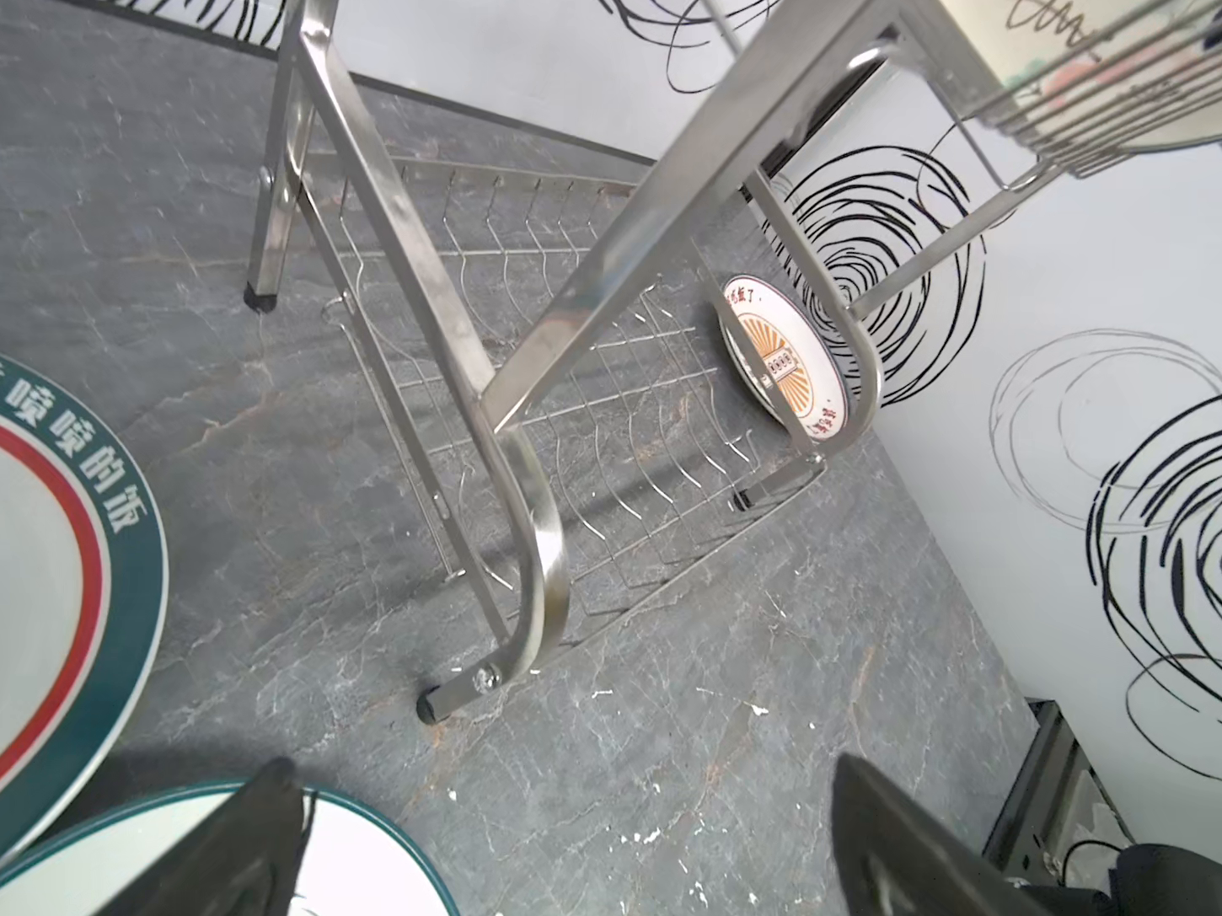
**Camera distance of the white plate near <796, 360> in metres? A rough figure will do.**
The white plate near <796, 360> sits about 0.65m away.

